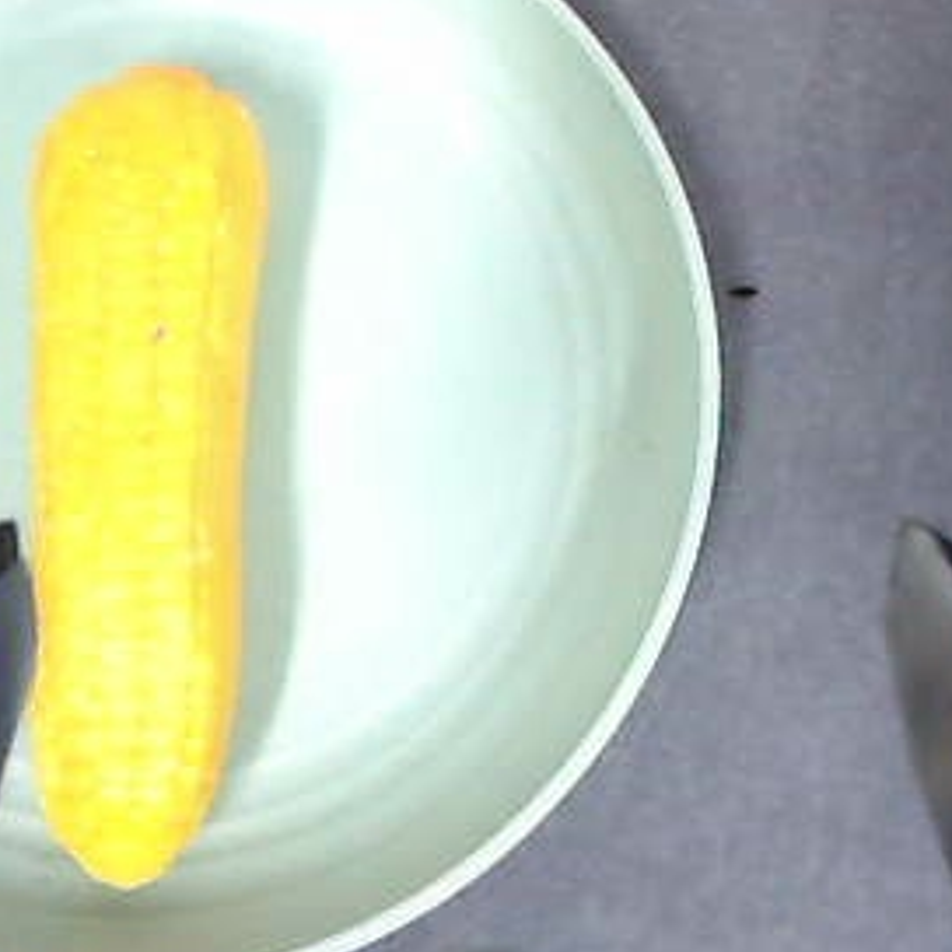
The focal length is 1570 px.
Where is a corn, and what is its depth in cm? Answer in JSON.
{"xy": [152, 166], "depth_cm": 26.3}
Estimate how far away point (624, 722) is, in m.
0.289
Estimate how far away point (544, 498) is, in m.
0.291
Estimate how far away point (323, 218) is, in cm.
30.0
